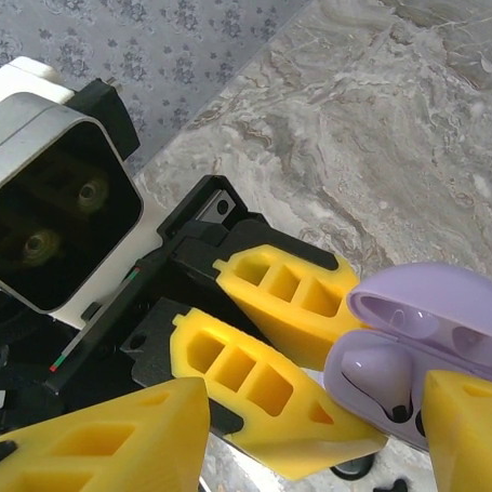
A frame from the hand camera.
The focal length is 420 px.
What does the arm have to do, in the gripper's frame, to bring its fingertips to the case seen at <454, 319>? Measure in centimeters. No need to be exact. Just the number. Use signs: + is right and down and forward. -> 3, -2, 0
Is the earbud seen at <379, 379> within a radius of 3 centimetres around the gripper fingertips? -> yes
